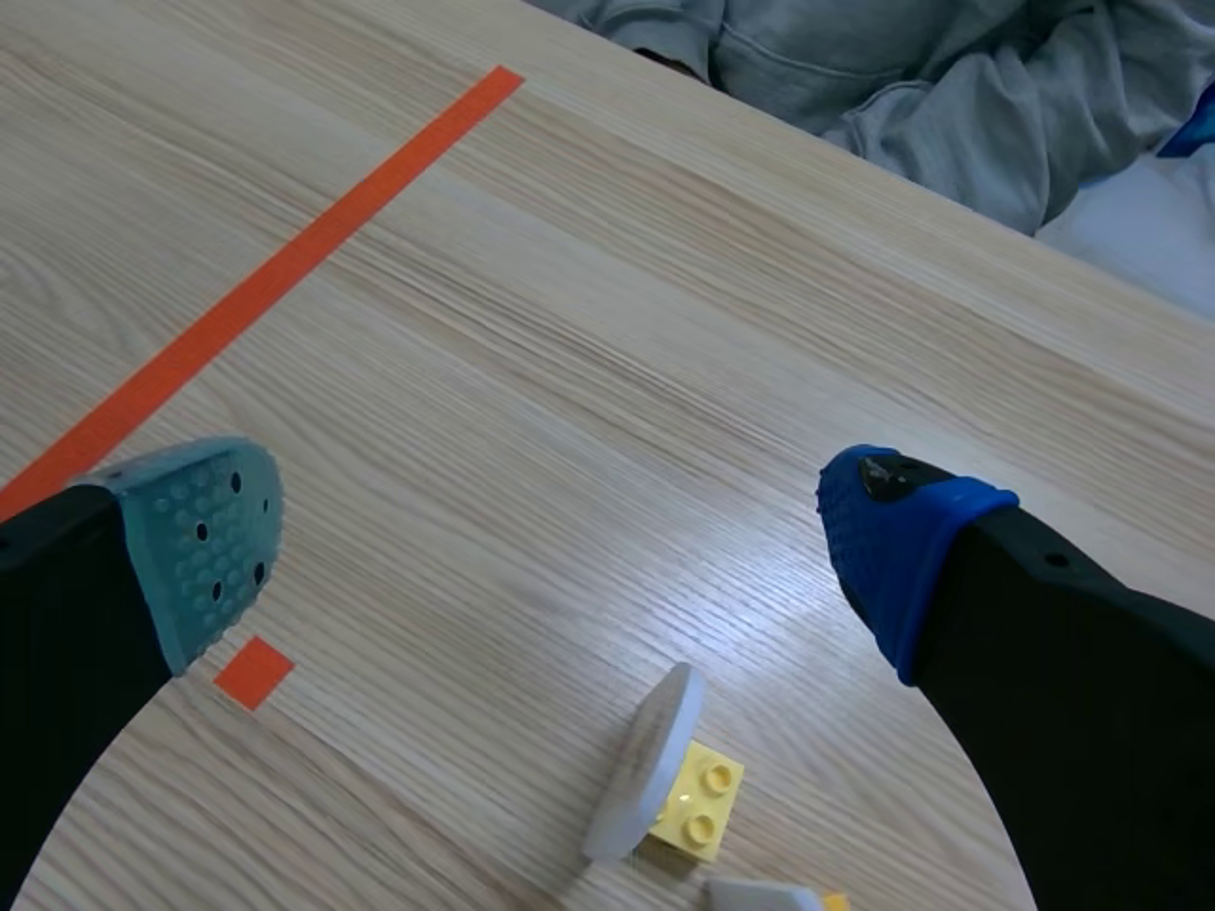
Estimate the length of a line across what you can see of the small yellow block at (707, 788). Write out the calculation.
Physical span ≈ 3.1 cm
Endpoints: (679, 848), (723, 755)
Span in the image = √((723 − 679)² + (848 − 755)²) = 103 px
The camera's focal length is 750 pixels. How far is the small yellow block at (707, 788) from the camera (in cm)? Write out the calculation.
Depth = focal length × physical span ÷ span in the image = 750 × 3.1 ÷ 103 = 22.6 cm
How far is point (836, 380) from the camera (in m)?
0.350
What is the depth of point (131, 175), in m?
0.359
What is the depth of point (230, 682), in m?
0.258
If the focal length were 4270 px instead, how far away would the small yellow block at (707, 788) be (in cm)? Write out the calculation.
Depth = focal length × physical span ÷ span in the image = 4270 × 3.1 ÷ 103 = 128.5 cm
